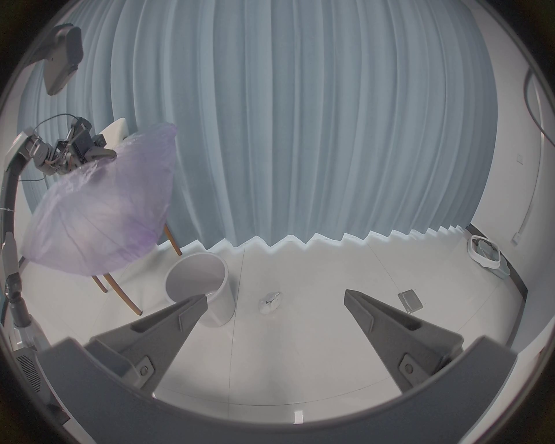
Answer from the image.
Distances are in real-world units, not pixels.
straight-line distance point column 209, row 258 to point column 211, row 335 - 31.0 centimeters.
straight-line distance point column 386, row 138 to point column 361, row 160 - 17.7 centimeters.
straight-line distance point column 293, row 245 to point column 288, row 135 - 59.5 centimeters.
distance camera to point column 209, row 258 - 53.1 centimeters.
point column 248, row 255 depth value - 82.7 centimeters.
